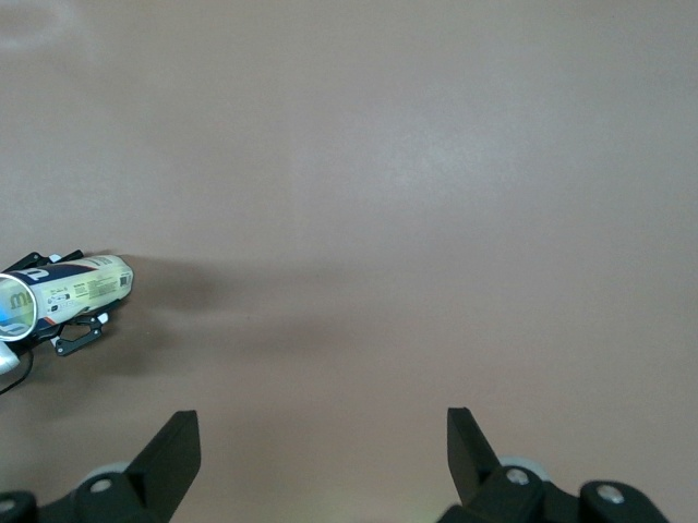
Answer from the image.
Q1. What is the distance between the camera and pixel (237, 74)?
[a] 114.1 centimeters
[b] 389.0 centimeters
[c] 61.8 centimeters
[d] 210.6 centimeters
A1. c

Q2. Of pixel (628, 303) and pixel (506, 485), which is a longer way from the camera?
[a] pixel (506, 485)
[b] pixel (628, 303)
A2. b

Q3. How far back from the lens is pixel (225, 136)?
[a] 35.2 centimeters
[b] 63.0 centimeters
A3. b

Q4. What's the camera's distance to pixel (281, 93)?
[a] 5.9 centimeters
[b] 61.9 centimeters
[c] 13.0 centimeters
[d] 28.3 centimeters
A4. b

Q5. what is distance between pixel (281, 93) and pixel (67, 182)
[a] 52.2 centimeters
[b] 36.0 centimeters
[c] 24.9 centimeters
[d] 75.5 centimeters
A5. b

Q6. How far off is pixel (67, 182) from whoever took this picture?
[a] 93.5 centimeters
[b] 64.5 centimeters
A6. b

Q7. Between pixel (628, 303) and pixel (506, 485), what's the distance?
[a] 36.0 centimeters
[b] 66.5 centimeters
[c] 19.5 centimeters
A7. b

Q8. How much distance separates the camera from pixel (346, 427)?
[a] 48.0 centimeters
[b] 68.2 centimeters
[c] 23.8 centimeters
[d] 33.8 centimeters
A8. b

